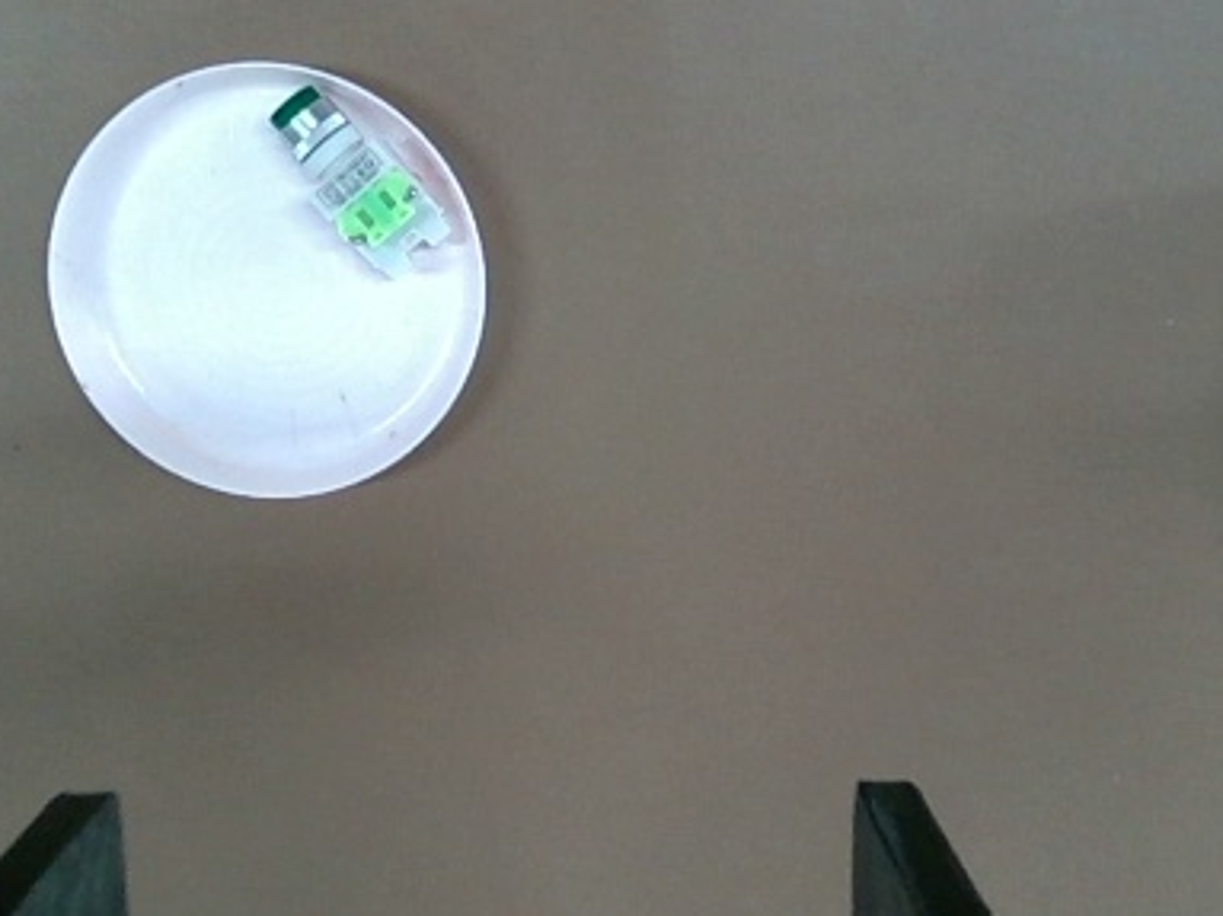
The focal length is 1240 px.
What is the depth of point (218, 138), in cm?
52.5
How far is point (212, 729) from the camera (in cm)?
57.7
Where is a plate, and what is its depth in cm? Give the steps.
Location: (228, 330)
Edge pixels: (49, 279), (483, 279)
Size in pixels = 483 − 49 = 434 px
Actual size ≈ 18.6 cm
Depth = focal length × actual size / size in pixels = 1240 × 18.6 / 434 = 53.1 cm
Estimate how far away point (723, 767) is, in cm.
57.4
